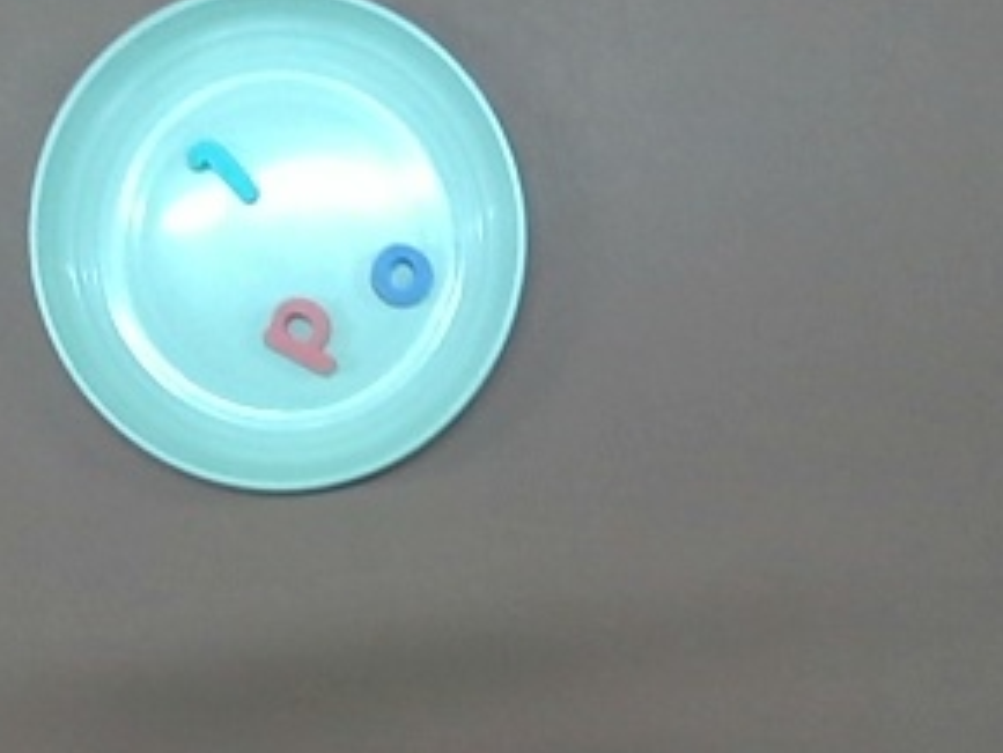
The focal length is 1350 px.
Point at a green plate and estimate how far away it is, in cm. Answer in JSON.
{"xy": [275, 230], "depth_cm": 55.3}
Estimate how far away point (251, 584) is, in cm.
57.9
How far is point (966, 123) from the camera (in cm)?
55.1
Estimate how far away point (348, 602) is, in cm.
58.0
